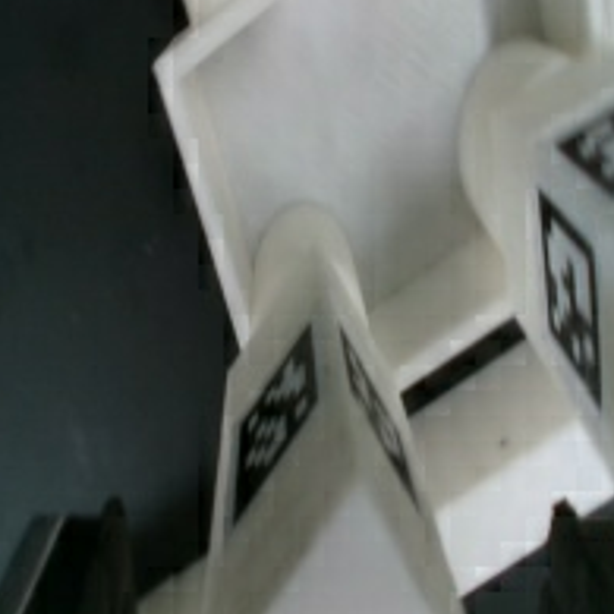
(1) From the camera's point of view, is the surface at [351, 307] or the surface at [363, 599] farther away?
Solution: The surface at [351, 307].
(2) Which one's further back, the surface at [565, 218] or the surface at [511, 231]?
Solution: The surface at [511, 231].
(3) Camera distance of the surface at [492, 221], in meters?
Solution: About 0.138 m.
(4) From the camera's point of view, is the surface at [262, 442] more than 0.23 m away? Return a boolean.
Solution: False
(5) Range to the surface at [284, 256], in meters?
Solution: About 0.140 m.
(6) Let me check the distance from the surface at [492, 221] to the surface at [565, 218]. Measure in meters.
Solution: About 0.039 m.
